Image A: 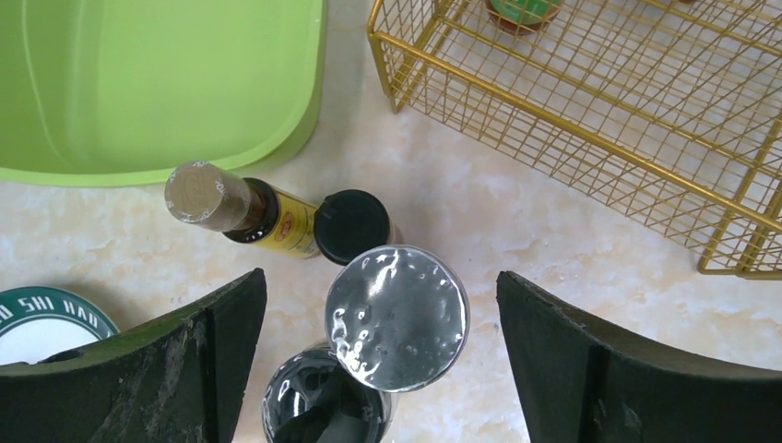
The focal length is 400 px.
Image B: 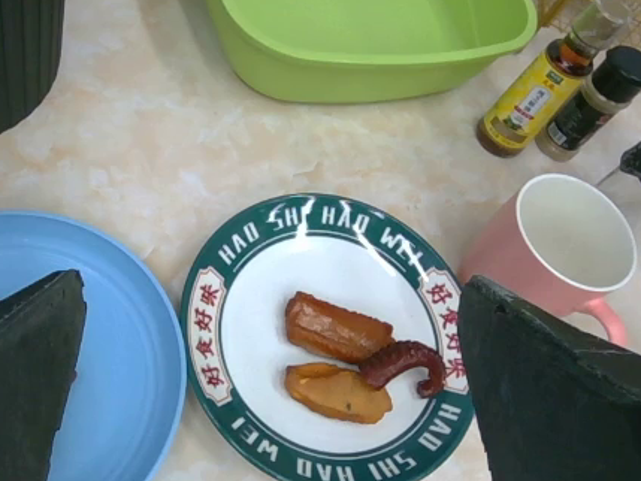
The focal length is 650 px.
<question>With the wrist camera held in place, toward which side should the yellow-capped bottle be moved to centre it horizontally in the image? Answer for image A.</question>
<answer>right</answer>
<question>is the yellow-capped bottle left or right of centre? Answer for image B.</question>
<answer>right</answer>
